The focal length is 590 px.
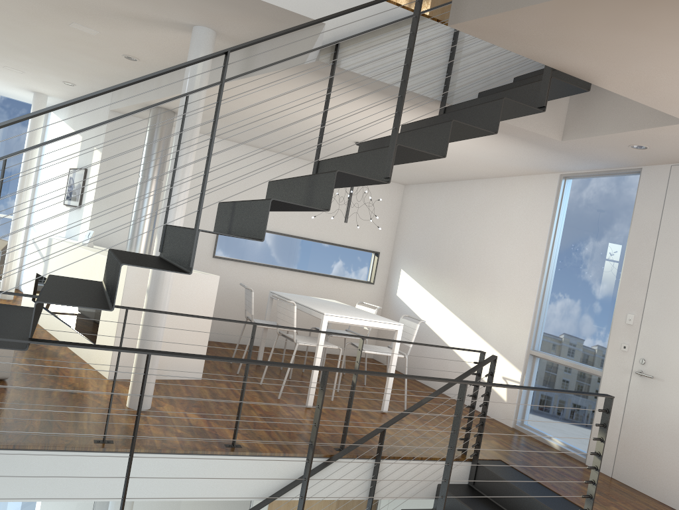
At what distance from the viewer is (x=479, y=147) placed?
4.57 metres

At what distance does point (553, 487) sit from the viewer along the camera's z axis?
11.9ft

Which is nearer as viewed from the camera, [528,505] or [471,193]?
[528,505]

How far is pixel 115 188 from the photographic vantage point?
598 cm

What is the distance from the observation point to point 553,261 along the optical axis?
4.97 metres

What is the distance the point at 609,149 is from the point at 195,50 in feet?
9.10

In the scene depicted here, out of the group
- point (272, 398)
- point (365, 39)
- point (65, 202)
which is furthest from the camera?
point (65, 202)

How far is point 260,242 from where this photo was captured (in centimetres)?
674

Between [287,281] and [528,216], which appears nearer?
[528,216]

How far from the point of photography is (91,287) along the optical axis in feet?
8.44

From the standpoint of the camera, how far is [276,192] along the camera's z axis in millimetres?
3016

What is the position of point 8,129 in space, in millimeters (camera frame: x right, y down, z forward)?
(-4221, -1793, 7507)

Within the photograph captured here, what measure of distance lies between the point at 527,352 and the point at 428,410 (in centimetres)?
98

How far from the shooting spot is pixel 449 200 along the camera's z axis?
6.38 m

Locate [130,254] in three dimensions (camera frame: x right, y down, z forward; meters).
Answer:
(-0.95, -0.07, 2.68)

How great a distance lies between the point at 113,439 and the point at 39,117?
199 inches

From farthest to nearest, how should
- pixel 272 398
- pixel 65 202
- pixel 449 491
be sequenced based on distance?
pixel 65 202 → pixel 272 398 → pixel 449 491

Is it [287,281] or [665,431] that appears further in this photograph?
[287,281]

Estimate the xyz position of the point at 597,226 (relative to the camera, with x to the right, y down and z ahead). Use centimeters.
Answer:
(202, -35, 461)

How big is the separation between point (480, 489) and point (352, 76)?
8.87 feet

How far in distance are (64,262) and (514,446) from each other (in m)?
4.16

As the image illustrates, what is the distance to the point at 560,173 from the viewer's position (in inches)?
195

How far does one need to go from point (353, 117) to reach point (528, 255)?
201 centimetres
